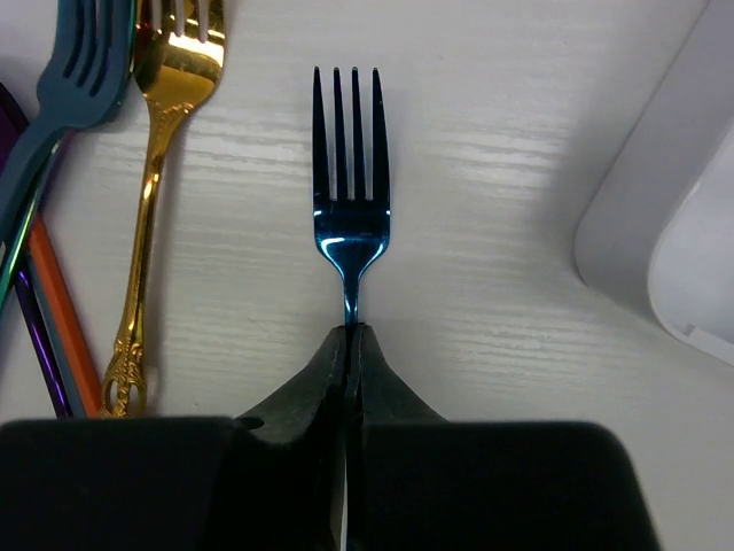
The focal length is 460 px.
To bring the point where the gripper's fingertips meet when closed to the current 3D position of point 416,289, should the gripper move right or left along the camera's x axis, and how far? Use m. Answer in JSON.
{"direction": "right", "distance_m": 0.021}

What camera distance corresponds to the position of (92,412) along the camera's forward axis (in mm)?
156

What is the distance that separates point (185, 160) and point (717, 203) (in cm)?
16.6

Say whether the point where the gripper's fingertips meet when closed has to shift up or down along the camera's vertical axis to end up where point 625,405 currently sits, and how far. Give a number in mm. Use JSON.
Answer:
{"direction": "down", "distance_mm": 26}

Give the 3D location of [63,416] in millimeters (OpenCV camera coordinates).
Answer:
(-108, 48, 158)

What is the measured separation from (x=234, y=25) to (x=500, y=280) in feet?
0.37

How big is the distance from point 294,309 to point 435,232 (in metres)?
0.05

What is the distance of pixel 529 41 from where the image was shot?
0.13 m

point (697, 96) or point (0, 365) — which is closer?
point (697, 96)

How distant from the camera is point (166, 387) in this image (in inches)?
6.21

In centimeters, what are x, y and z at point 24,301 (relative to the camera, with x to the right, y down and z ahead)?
(-11.3, 0.7, 14.7)

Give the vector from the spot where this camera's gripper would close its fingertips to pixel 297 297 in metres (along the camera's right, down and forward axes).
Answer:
(-0.018, -0.013, 0.001)

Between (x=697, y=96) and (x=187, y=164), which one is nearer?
(x=697, y=96)

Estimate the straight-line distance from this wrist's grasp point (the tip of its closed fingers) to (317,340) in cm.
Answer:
1.3

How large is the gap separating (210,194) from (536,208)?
103 millimetres

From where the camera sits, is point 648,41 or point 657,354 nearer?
point 648,41

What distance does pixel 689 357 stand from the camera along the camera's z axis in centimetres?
15.5

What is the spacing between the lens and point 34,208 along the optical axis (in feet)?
0.46

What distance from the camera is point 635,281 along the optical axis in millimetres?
109

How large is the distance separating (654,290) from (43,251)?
17.5 cm

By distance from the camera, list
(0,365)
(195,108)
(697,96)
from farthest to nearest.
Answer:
(0,365), (195,108), (697,96)

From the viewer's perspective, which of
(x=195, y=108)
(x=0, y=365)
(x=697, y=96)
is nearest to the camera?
(x=697, y=96)

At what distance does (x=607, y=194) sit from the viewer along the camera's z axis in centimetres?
13.4

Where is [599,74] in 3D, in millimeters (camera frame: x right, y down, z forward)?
(69, -61, 134)

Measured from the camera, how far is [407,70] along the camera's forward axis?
0.13 m

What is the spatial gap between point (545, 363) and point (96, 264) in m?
0.15

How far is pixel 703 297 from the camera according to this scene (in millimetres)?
145
